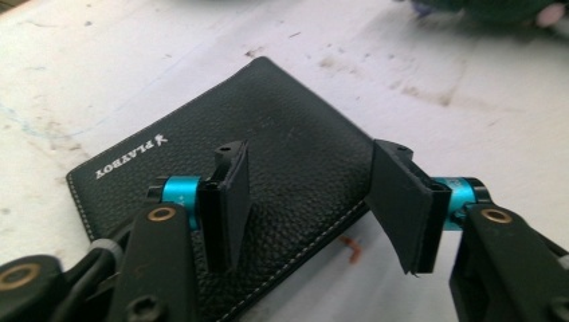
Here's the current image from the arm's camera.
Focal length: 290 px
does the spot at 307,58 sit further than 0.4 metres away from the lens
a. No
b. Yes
a.
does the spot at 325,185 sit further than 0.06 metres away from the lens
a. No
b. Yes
b.
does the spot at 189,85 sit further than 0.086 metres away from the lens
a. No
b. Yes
b.
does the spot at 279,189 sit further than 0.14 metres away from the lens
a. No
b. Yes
a.
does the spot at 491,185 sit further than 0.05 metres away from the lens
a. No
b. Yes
b.
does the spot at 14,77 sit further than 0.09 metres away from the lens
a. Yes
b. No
a.
